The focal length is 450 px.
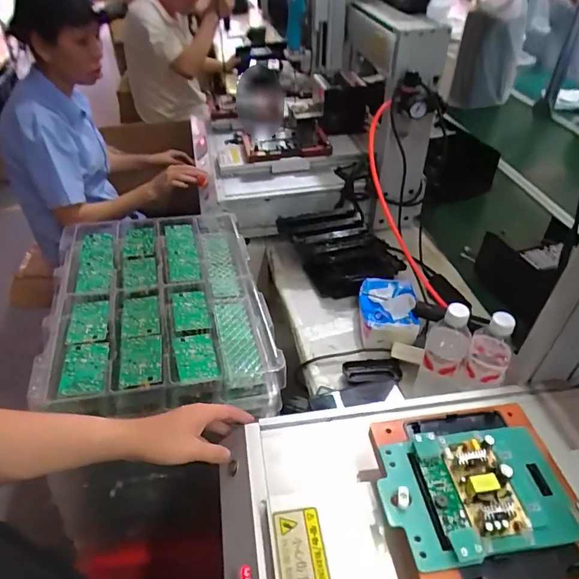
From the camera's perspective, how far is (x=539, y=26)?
2.263m

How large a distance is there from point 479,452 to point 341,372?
385mm

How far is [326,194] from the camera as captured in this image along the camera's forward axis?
3.829ft

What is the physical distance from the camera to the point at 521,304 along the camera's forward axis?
1012 millimetres

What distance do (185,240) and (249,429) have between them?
47.4 cm

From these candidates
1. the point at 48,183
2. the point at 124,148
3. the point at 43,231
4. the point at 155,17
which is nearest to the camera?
the point at 48,183

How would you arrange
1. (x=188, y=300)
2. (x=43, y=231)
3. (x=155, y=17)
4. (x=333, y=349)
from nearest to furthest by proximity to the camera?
(x=188, y=300) < (x=333, y=349) < (x=43, y=231) < (x=155, y=17)

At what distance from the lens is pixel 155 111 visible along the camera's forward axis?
1.984m

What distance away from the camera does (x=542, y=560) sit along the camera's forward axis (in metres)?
0.446

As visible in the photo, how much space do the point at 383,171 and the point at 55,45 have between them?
32.49 inches

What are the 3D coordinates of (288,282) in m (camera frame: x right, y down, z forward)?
(-0.002, -0.017, 1.084)

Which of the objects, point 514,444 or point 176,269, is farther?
point 176,269

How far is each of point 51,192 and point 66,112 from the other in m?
0.217

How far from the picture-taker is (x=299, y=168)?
1173mm

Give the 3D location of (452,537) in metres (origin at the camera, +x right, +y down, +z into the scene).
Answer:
(0.162, 0.247, 0.449)

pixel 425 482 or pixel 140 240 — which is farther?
pixel 140 240

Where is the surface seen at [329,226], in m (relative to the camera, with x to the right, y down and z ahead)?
(0.091, -0.143, 1.033)

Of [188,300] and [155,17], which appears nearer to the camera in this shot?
[188,300]

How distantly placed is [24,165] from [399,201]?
958 millimetres

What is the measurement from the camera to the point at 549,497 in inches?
19.40

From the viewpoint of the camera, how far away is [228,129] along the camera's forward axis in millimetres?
1353

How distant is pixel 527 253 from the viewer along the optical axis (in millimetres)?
994

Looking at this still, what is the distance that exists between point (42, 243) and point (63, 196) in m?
0.274
